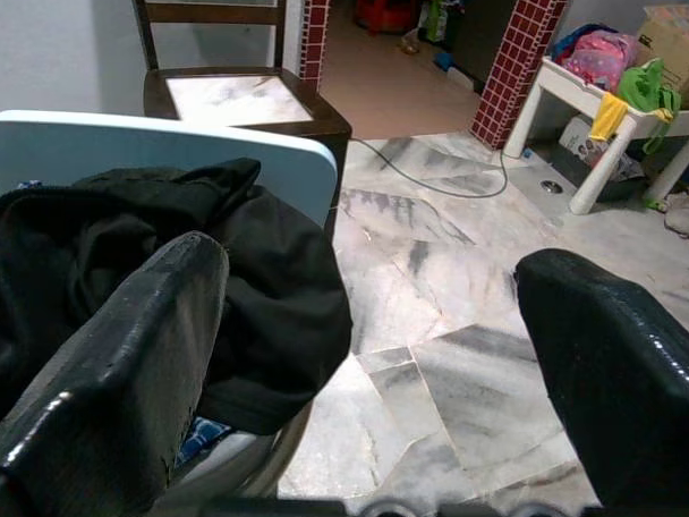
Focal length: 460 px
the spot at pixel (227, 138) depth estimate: 49 centimetres
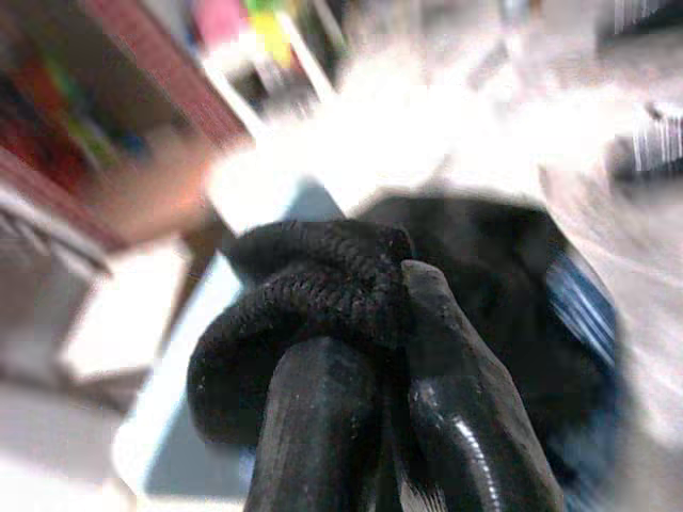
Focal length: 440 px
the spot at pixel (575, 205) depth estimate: 102 centimetres
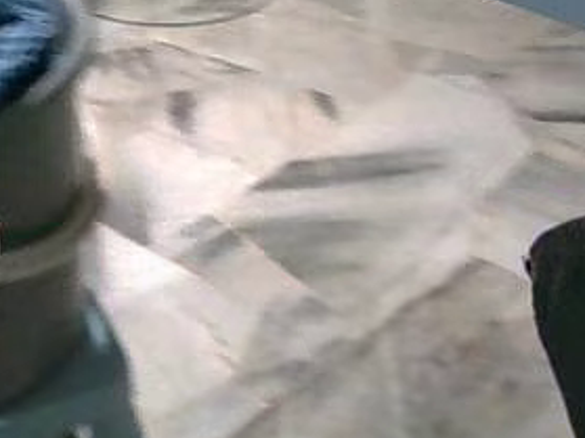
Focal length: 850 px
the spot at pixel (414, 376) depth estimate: 115 centimetres
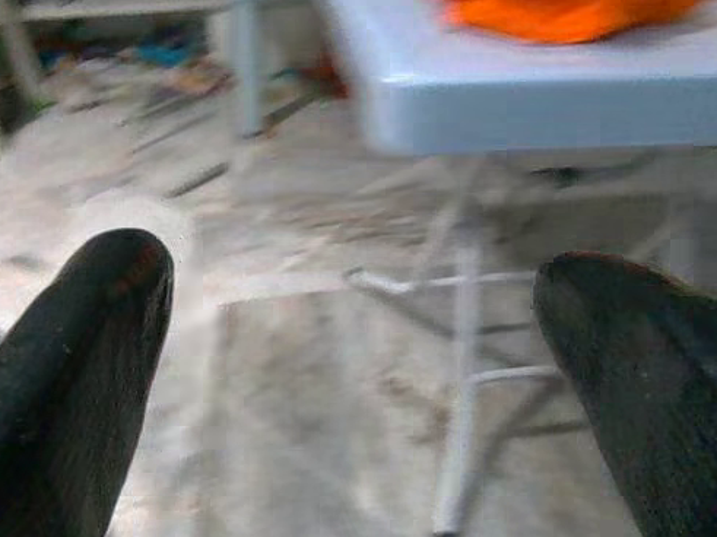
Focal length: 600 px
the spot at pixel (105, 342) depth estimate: 7 centimetres
